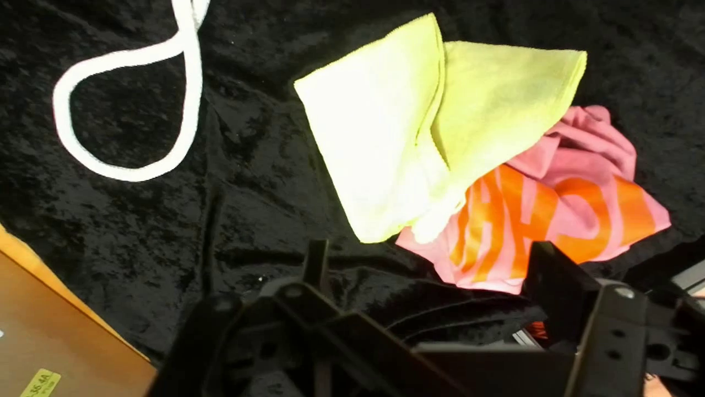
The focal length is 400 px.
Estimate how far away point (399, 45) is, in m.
0.312
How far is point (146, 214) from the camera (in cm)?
47.2
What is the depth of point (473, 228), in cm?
32.4
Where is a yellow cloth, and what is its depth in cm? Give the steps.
Position in the image: (427, 109)
Opposite edges: (332, 176), (575, 50)
Size in the image = √((575 - 332)² + (176 - 50)²) = 274 px
True size ≈ 21.1 cm
Depth = focal length × true size / size in the image = 400 × 21.1 / 274 = 30.8 cm
